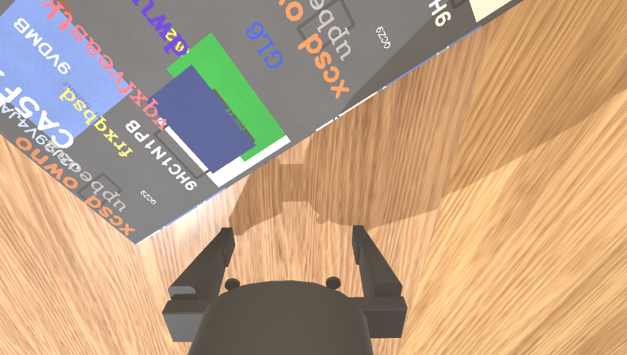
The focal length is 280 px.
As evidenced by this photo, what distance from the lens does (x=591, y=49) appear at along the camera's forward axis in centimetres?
11.9

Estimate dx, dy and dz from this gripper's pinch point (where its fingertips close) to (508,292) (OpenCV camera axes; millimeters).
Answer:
(138, 44, 33)

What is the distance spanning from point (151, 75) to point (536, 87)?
0.520 feet

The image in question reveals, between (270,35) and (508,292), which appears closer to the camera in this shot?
(270,35)

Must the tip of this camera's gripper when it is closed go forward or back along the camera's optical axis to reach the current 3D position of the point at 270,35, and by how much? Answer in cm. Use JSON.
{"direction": "back", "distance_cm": 5.5}

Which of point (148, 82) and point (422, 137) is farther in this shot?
point (422, 137)

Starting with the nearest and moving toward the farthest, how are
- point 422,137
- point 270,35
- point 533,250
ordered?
point 270,35 < point 422,137 < point 533,250

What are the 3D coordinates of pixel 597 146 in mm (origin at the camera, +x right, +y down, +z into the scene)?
(139, -15, 139)

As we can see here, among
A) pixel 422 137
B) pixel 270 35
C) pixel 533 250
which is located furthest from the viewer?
pixel 533 250

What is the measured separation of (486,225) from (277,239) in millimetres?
118

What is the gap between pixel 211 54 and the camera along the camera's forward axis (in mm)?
99

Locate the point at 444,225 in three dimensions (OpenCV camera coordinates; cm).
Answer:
(7.3, 2.7, 15.9)

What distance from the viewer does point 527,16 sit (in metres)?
0.11

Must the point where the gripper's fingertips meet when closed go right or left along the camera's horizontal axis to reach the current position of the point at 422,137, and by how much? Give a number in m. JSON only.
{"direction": "right", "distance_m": 0.063}

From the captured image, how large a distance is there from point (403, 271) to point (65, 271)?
0.660 ft

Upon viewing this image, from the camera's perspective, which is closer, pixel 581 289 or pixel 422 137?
pixel 422 137

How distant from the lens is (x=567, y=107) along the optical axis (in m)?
0.13

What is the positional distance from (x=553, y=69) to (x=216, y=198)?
6.53 inches

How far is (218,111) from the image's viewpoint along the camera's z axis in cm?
10.8

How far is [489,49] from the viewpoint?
0.12m

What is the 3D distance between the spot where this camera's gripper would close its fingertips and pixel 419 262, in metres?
0.08

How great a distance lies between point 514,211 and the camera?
155 mm

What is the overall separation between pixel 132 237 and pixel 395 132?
13.3 cm

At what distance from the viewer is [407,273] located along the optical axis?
0.571 feet

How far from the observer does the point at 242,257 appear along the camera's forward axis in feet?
0.54

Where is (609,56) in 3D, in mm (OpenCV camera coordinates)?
(126, -51, 120)

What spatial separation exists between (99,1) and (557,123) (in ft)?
0.62
